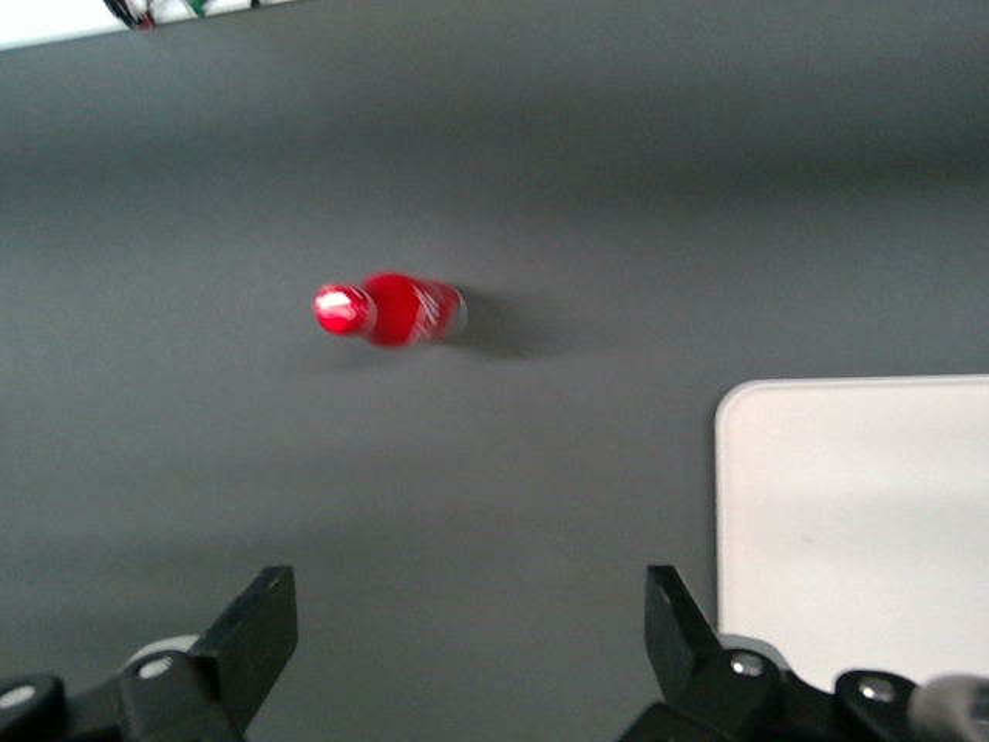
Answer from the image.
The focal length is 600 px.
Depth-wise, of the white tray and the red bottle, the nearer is the red bottle.
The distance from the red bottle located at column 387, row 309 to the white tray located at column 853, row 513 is three hundred eighty-eight millimetres.
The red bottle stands one hundred eighty-two millimetres high.
